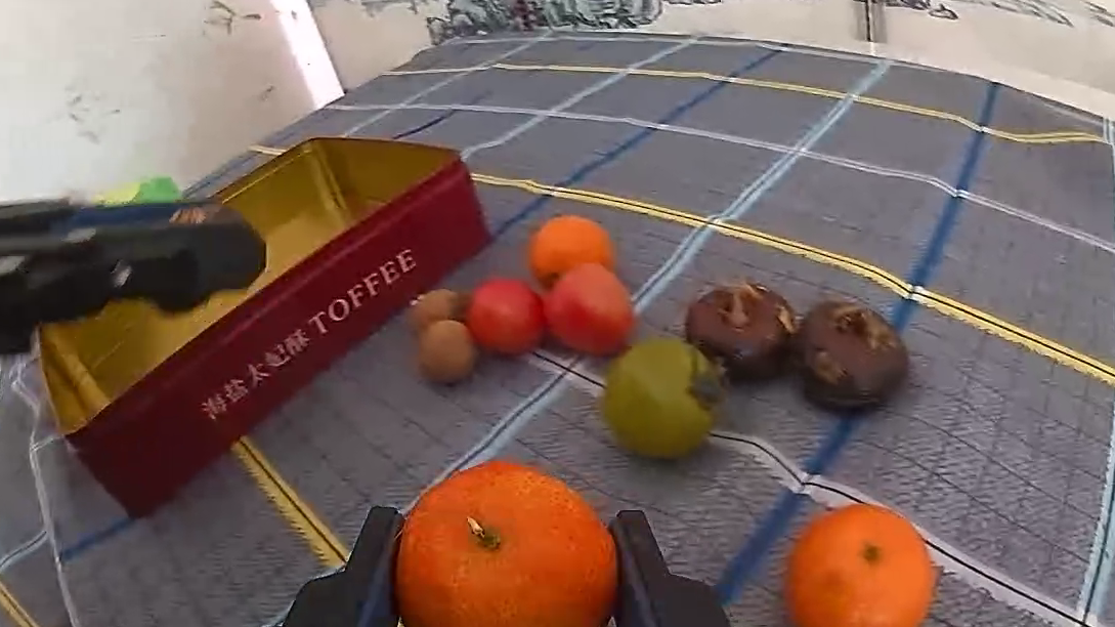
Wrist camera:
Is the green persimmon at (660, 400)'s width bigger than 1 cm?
Yes
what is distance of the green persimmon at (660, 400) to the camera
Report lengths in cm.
18.2 cm
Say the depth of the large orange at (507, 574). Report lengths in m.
0.097 m
